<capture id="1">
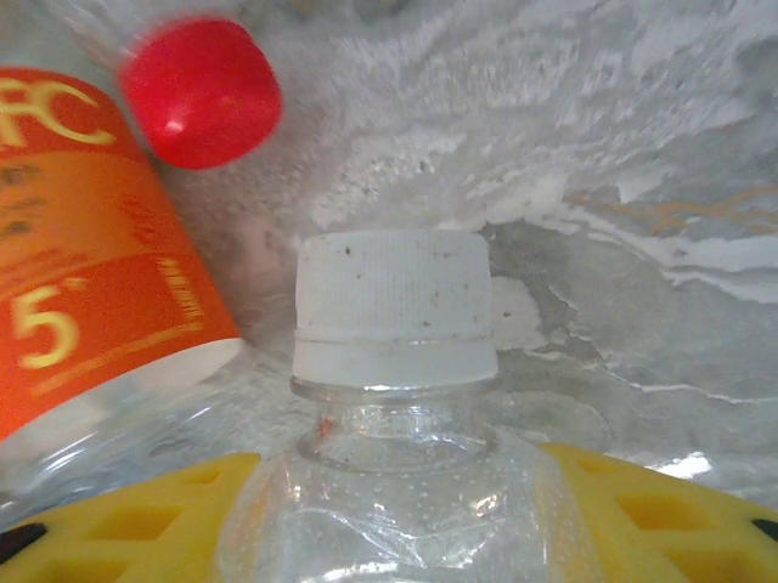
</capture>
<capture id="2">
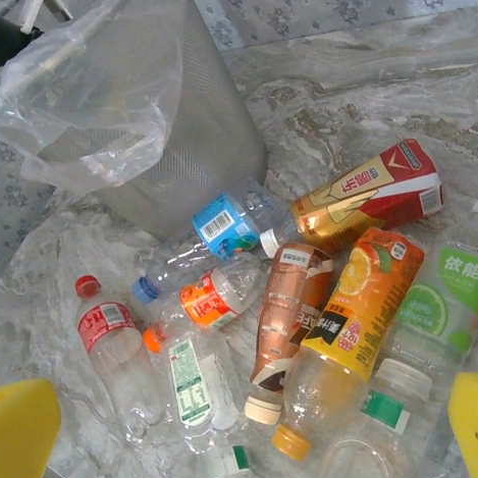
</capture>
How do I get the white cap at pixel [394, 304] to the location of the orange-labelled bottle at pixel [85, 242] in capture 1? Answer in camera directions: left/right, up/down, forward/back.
6.8 centimeters left; 1.3 centimeters up; 3.0 centimeters forward.

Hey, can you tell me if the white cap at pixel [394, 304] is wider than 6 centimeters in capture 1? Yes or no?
No.

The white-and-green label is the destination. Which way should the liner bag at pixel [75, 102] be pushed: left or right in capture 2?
Right.

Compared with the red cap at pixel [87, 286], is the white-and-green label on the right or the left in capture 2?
Right.

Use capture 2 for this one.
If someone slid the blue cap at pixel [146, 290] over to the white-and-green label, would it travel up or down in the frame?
Down.

